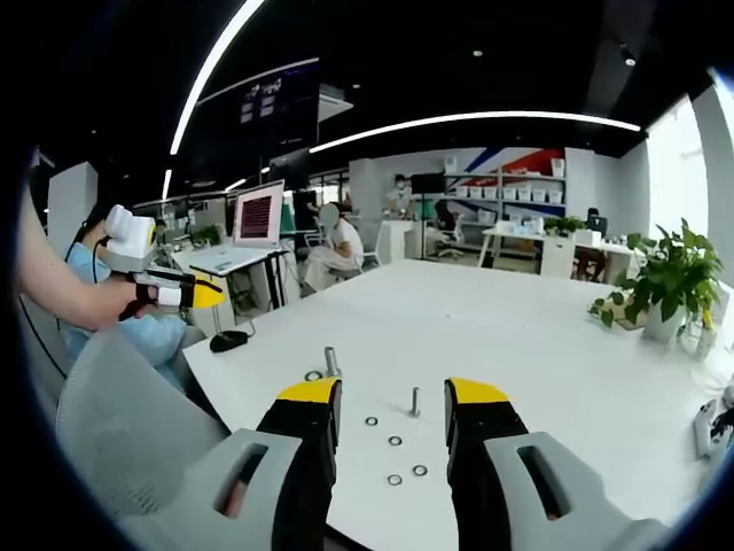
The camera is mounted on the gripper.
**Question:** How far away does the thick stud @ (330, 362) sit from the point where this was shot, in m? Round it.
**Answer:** It's roughly 0.41 m from the lens.

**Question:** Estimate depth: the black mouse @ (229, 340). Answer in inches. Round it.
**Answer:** The black mouse @ (229, 340) sits about 19 in away.

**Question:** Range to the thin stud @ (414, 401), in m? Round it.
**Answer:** The depth is 0.32 m.

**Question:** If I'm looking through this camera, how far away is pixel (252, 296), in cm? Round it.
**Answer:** Somewhere near 237 cm.

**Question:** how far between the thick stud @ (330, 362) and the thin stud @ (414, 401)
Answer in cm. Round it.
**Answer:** Straight line: 17 cm.

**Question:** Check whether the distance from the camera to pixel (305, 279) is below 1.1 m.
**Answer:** No

